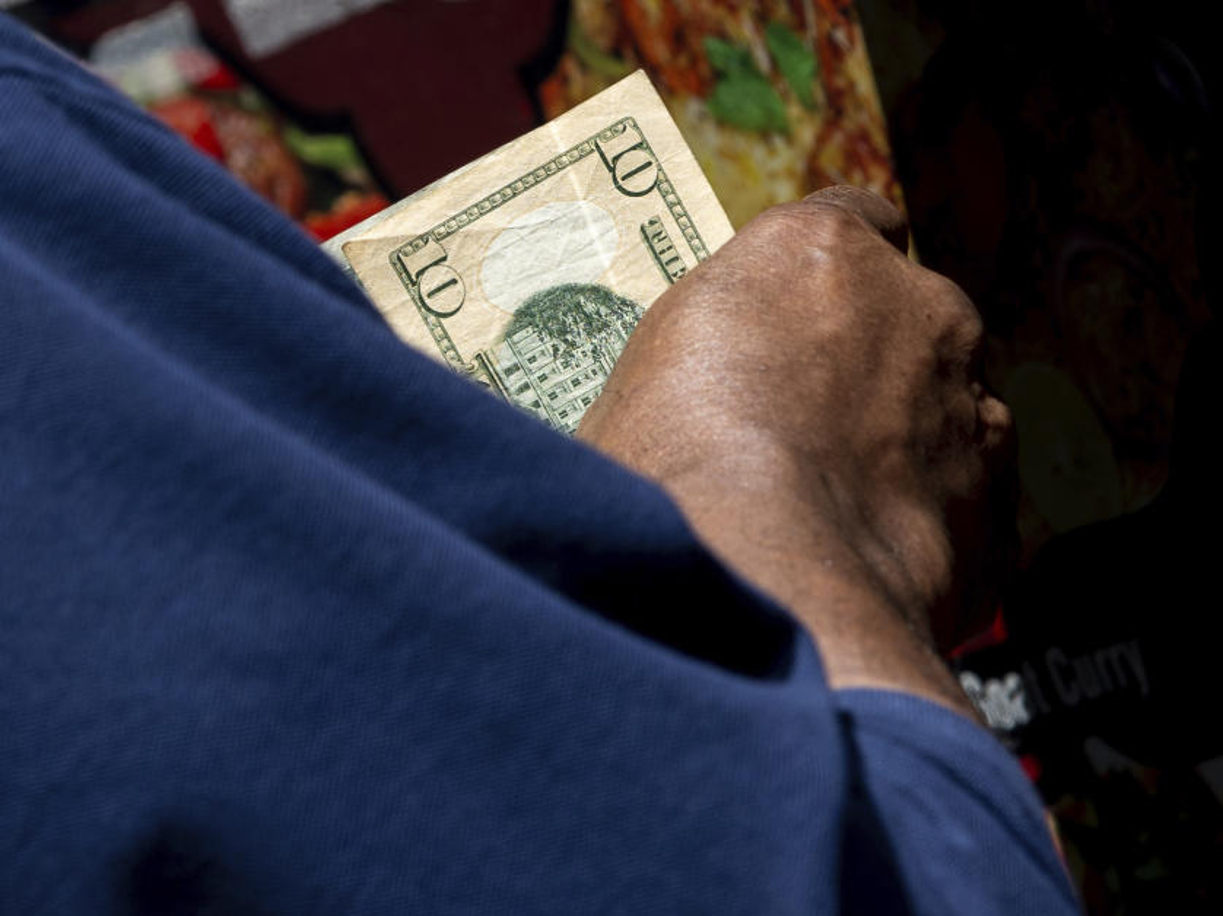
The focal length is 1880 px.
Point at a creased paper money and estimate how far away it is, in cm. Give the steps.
Position in the image: (545, 250)
Edges: (399, 334), (693, 162)
Size in the image = √((693 - 399)² + (334 - 162)²) = 341 px
True size ≈ 6.5 cm
Depth = focal length × true size / size in the image = 1880 × 6.5 / 341 = 35.8 cm
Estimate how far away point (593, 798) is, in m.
0.201
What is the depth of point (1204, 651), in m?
0.425
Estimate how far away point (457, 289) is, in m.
0.357
